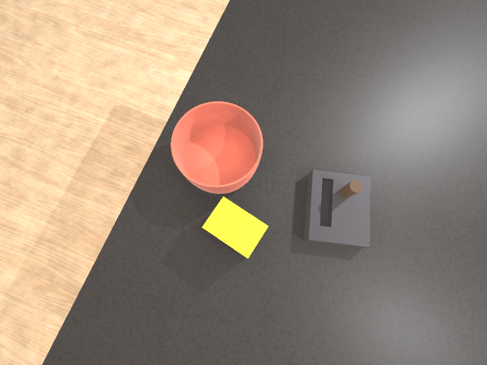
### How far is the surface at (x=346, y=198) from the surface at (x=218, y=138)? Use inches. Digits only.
7.7

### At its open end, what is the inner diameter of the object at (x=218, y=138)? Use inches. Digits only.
4.3

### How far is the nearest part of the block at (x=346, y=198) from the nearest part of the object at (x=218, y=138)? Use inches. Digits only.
2.9

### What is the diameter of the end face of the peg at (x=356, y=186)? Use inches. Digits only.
0.6

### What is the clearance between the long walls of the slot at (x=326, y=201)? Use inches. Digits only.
0.6

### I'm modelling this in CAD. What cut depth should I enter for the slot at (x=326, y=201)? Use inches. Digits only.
0.6

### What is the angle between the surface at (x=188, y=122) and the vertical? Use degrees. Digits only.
2

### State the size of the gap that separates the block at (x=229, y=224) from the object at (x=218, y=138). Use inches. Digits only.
0.4

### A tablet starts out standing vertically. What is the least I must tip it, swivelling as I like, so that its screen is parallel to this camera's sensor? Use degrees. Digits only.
76

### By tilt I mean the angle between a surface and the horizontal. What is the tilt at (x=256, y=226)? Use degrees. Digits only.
0

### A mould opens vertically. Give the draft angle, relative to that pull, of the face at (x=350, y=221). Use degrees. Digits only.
90

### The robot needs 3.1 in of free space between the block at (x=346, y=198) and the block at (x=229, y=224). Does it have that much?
no

